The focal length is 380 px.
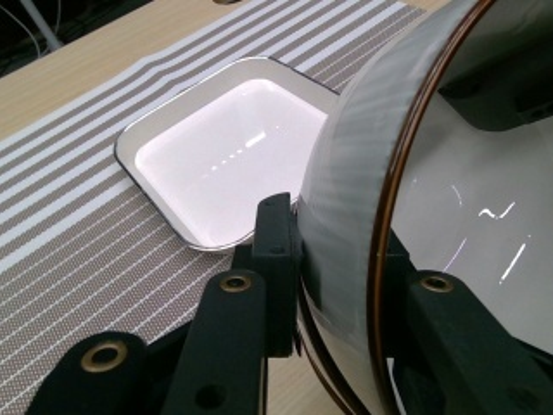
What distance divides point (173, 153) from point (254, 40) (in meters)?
0.16

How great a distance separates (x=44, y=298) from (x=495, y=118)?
25.7cm

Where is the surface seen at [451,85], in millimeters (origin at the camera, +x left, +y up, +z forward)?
(-46, 32, 97)

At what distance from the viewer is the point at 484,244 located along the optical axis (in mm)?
151

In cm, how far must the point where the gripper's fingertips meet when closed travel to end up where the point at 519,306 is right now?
9.5

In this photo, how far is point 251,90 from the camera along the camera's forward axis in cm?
32.2

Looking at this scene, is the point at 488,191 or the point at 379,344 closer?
the point at 379,344

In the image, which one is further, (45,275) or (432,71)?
(45,275)

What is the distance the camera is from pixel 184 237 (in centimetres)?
22.2

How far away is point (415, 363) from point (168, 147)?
0.27 m

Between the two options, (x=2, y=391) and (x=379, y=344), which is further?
(x=2, y=391)

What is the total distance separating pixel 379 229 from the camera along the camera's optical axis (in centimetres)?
6.3

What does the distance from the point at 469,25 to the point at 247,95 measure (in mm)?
266

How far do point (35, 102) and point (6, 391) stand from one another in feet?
0.93

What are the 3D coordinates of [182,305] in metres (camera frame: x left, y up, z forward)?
(0.054, -0.056, 0.215)

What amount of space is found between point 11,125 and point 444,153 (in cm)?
38.9

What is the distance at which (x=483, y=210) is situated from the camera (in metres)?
0.15

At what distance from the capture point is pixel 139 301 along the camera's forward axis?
0.727ft

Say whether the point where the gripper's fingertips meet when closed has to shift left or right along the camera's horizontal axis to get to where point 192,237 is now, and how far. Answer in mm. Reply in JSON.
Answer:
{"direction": "left", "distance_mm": 64}

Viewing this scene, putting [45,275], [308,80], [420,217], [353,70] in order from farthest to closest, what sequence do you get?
1. [353,70]
2. [308,80]
3. [45,275]
4. [420,217]

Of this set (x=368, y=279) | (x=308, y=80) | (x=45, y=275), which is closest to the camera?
(x=368, y=279)

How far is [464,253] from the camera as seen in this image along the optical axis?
0.15 metres

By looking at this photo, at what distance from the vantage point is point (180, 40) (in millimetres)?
400

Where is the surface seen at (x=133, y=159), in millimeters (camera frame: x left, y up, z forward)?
(110, 37, 292)

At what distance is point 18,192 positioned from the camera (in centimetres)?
29.8

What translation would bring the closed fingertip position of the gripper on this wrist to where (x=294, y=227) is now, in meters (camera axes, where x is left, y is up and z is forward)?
(0.007, 0.003, -0.022)

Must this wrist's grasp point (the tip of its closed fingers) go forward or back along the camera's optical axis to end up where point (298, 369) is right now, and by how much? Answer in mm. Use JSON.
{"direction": "forward", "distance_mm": 71}
